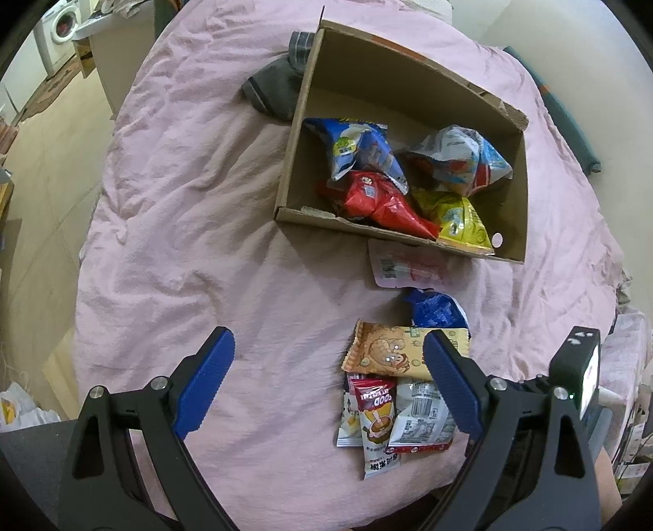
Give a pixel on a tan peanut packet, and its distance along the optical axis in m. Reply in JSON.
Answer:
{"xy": [391, 353], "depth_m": 0.208}

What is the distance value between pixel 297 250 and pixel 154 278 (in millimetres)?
140

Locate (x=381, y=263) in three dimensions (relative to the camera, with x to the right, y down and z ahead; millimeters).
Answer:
(56, 1, 257)

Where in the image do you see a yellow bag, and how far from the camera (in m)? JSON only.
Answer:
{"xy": [461, 220], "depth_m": 0.241}

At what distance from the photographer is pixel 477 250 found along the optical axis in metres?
0.242

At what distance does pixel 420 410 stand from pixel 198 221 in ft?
0.857

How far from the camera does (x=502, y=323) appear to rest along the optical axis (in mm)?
289

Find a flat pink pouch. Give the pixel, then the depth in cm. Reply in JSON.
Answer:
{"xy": [403, 268], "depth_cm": 26.2}

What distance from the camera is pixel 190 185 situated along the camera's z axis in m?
0.222

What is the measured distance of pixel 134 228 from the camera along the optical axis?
18.5 cm

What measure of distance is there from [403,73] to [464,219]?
0.564 feet

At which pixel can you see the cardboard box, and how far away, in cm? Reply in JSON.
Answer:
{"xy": [506, 110], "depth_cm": 25.1}

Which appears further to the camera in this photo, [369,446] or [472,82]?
[472,82]

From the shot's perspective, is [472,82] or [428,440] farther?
[472,82]

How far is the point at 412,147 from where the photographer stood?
0.262 metres

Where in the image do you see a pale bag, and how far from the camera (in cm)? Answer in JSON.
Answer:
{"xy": [456, 157], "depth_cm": 20.5}

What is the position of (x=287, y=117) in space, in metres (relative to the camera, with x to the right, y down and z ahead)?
(-0.050, -0.180, 0.273)

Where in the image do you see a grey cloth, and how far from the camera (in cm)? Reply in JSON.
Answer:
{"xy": [273, 90], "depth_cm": 25.8}

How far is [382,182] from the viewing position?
0.210m

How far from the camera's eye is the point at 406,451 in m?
0.167

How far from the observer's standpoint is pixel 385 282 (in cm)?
24.7

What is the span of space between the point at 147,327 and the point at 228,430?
0.366 feet

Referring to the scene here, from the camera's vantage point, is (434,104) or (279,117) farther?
(279,117)
